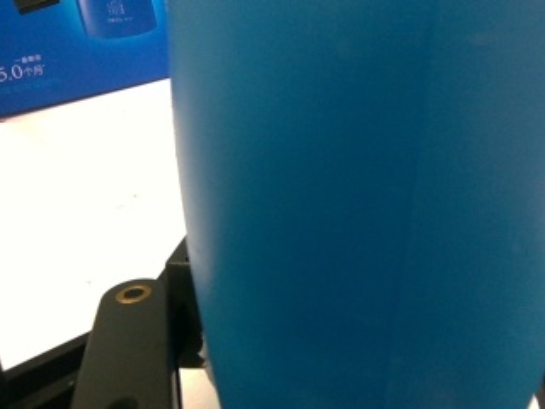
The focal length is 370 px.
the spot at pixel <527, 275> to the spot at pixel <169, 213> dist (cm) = 16.4
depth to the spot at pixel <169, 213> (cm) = 18.7
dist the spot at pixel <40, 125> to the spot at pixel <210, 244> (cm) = 30.5
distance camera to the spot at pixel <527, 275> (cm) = 4.6
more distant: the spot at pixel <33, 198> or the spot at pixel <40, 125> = spot at pixel <40, 125>
